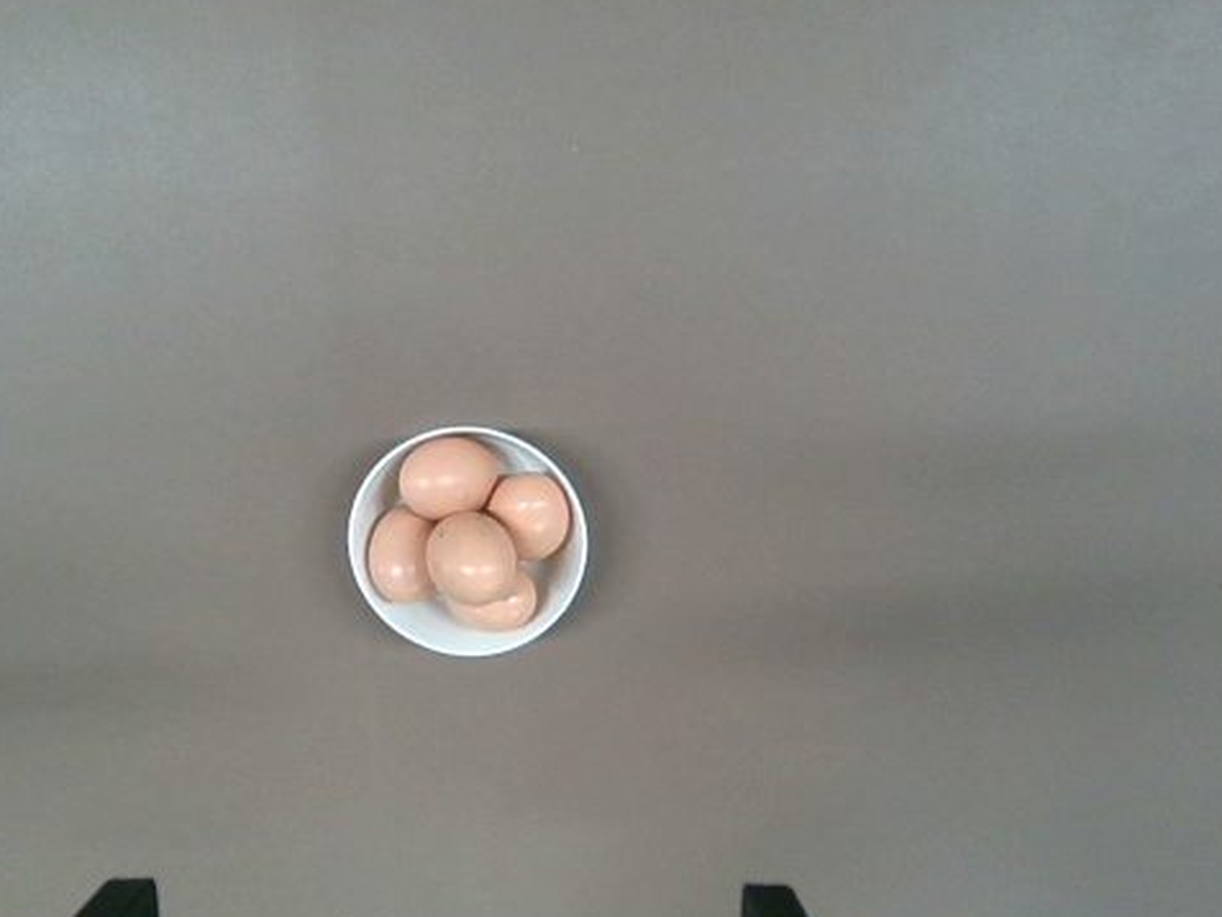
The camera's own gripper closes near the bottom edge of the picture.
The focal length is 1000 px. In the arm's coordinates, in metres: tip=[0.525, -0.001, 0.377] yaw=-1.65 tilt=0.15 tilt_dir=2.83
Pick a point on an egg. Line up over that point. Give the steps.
Egg: pixel (447, 477)
Going straight down, the gripper lands at: (519, 485)
Gap right in the picture ≈ -0.035 m
Gap up in the picture ≈ 0.006 m
Picture right, in the arm's axes = (cos(yaw), sin(yaw)) = (cos(-1.65), sin(-1.65)) = (-0.079, -0.997)
Picture up, in the arm's axes = (-sin(yaw), cos(yaw)) = (0.997, -0.079)
Move = gap right × picture right + gap up × picture up = -0.035 × (-0.079, -0.997) + 0.006 × (0.997, -0.079) = (0.009, 0.034) m
Goal = tip + move = (0.525, -0.001) + (0.009, 0.034) = (0.534, 0.033) m
Distance to move = √(0.009² + 0.034²) = 0.035 m
Lined up before the move (within 0.02 m)? 0.035 ≥ 0.02, so no
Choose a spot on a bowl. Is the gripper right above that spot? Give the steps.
Bowl: pixel (423, 623)
Going straight down, the gripper lands at: (519, 485)
Gap right in the picture ≈ -0.049 m
Gap up in the picture ≈ -0.073 m
Picture right, in the arm's axes = (cos(yaw), sin(yaw)) = (cos(-1.65), sin(-1.65)) = (-0.079, -0.997)
Picture up, in the arm's axes = (-sin(yaw), cos(yaw)) = (0.997, -0.079)
Move = gap right × picture right + gap up × picture up = -0.049 × (-0.079, -0.997) + (-0.073) × (0.997, -0.079) = (-0.069, 0.055) m
Goal = tip + move = (0.525, -0.001) + (-0.069, 0.055) = (0.456, 0.054) m
Distance to move = √((-0.069)² + 0.055²) = 0.088 m
Lined up (within 0.02 m)? 0.088 ≥ 0.02, so no
